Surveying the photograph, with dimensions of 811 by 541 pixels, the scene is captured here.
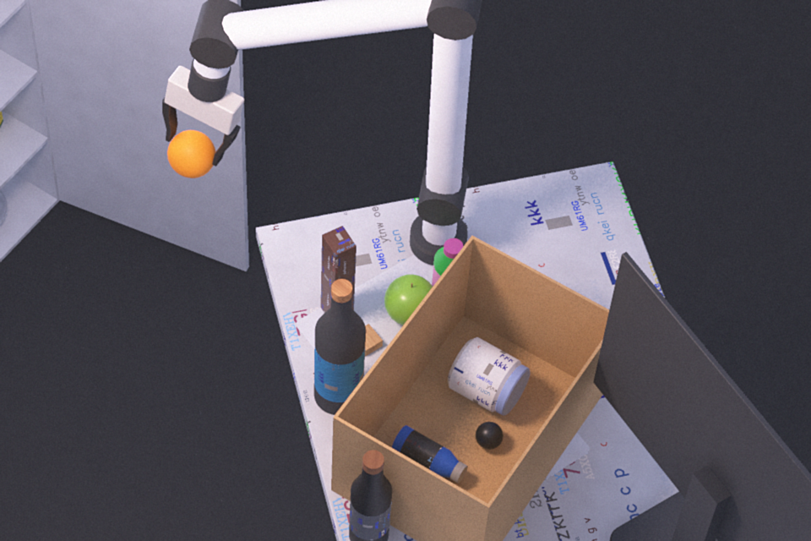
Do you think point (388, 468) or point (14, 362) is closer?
point (388, 468)

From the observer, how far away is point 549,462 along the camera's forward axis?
129.09 inches

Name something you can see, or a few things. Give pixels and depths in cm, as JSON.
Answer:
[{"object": "bottle", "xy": [338, 350], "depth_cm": 320.3}]

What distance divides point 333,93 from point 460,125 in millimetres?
1651

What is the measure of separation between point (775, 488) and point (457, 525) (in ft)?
1.626

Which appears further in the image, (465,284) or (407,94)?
(407,94)

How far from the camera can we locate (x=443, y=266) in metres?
3.403

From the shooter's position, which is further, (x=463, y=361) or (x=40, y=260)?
(x=40, y=260)

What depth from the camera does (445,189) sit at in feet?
11.070

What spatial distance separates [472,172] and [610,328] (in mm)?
1703

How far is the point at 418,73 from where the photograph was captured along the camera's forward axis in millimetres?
4917

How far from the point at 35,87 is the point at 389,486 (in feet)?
5.187

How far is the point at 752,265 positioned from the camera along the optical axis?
4.664 m

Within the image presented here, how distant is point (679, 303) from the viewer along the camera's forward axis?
460.2 centimetres

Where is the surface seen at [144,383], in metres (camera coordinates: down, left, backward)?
(0.230, 0.533, -4.440)

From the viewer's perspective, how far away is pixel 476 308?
11.245ft

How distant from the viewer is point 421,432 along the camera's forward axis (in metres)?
3.345

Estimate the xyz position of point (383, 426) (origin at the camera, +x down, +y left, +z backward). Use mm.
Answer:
(239, 33, -3348)
